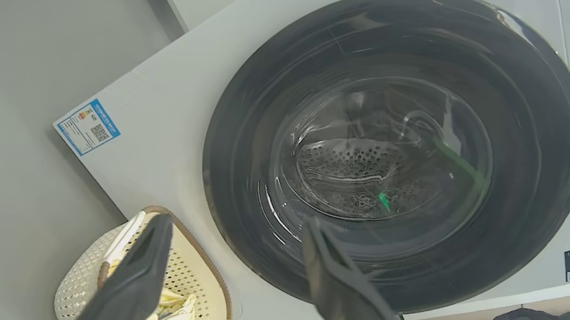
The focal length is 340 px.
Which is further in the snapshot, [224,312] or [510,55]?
[224,312]

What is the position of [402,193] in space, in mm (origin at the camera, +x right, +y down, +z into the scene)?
(178, 53, 544)

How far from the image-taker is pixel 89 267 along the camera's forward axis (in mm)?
398

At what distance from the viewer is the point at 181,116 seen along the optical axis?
1.505ft

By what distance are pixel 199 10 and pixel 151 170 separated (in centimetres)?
63.9

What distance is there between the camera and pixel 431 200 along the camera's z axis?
52.1cm

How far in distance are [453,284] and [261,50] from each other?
0.435 m

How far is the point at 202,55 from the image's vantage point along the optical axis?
1.380ft

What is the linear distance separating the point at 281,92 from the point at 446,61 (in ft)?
0.607

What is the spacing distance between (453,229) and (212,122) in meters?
0.370

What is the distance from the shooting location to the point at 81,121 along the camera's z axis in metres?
0.470

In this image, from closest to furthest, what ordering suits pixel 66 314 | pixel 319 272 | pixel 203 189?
pixel 319 272, pixel 66 314, pixel 203 189

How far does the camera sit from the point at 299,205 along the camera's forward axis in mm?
575

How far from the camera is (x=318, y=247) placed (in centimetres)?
9.2

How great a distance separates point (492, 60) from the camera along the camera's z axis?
1.299ft

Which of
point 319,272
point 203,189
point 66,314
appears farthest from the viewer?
point 203,189

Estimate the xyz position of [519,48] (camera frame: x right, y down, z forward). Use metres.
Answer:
(0.245, -0.117, 0.389)

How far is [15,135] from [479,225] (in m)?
0.719

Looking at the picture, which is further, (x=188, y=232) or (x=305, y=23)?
(x=188, y=232)

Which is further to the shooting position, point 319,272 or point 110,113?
point 110,113

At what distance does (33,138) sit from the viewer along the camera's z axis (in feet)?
1.709

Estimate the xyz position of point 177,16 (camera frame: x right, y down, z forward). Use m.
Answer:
(-0.318, -0.428, 0.985)

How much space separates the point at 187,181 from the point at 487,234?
43.0 cm
